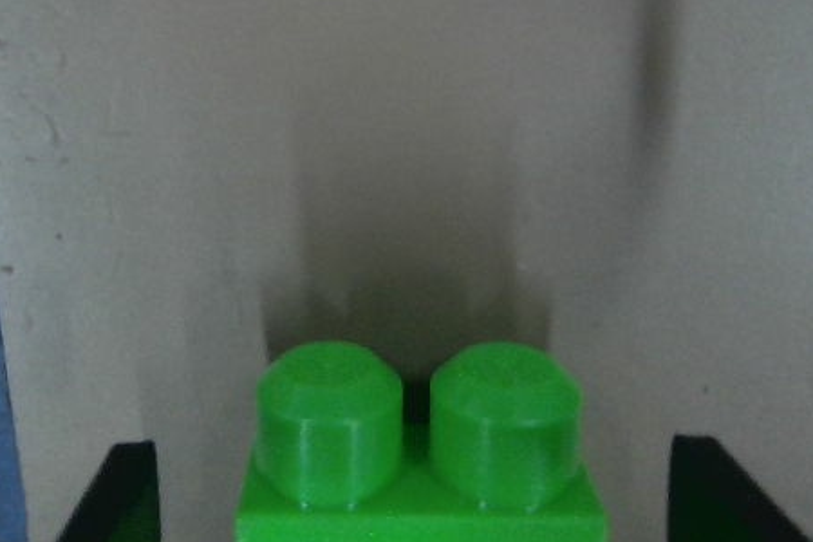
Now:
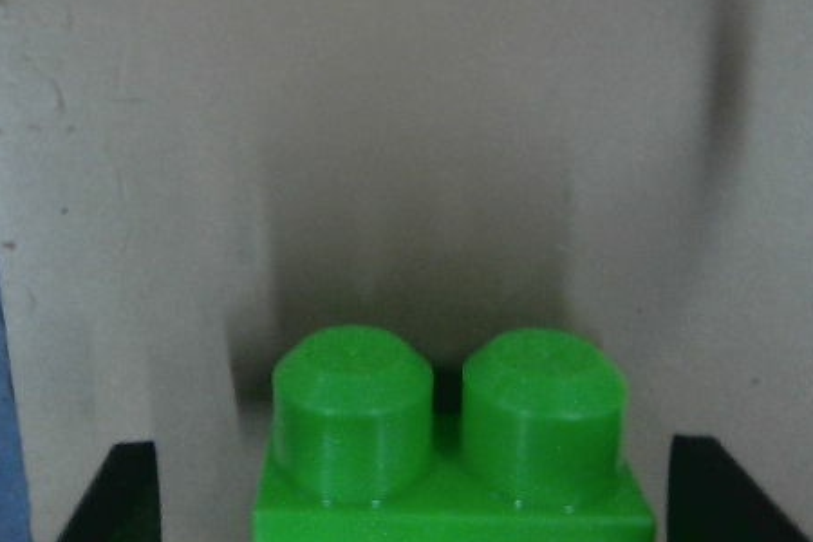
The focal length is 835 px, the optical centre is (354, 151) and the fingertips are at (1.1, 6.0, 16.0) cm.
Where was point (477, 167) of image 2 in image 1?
[439, 189]
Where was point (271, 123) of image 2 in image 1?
[251, 153]
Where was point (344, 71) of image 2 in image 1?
[317, 104]
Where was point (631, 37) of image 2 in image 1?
[572, 62]
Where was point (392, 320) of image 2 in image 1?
[365, 335]
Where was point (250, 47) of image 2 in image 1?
[230, 84]
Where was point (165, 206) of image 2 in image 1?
[152, 231]
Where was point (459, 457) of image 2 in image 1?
[428, 463]
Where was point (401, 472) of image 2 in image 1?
[373, 477]
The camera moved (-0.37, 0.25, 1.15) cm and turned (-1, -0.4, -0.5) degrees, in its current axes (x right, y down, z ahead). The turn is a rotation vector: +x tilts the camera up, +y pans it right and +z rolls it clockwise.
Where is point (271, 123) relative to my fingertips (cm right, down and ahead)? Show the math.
Match in image 1: (251, 153)
Lens distortion: small
Corrected for the turn = (251, 153) rotated by (1, 0.4, 0.5) degrees = (257, 138)
Disparity in y = 138 - 123 = 15 px
Pixels from centre = 138 - 151 = -13 px
Depth = (focal length × move down - pixels from centre × move ahead) / disparity = (835 × 0.25 - (-13) × 1.15) / 15 = (208.75 - (-14.95)) / 15 = 223.7 / 15 = 14.9 cm
Right of the camera = (x - centre x) × depth / focal length = (271 - 354) × 14.9 / 835 = -1.5 cm
Down from the camera = (y - centre y) × depth / focal length = (123 - 151) × 14.9 / 835 = -0.5 cm
Offset = (right, down, depth) - fingertips = (-1.5, -0.5, 14.9) - (1.1, 6.0, 16.0) = (-2.6, -6.5, -1.1) cm
Would the fingertips close on that exact spot? no
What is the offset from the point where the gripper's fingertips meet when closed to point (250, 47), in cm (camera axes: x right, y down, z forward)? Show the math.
Match in image 1: (230, 84)
Lens distortion: small
Corrected for the turn = (230, 84) rotated by (1, 0.4, 0.5) degrees = (236, 68)
Disparity in y = 68 - 47 = 21 px
Pixels from centre = 68 - 151 = -83 px
Depth = (focal length × move down - pixels from centre × move ahead) / disparity = (835 × 0.25 - (-83) × 1.15) / 21 = (208.75 - (-95.45)) / 21 = 304.2 / 21 = 14.5 cm
Right of the camera = (x - centre x) × depth / focal length = (250 - 354) × 14.5 / 835 = -1.8 cm
Down from the camera = (y - centre y) × depth / focal length = (47 - 151) × 14.5 / 835 = -1.8 cm
Offset = (right, down, depth) - fingertips = (-1.8, -1.8, 14.5) - (1.1, 6.0, 16.0) = (-2.9, -7.8, -1.5) cm
Would the fingertips close on that exact spot? no
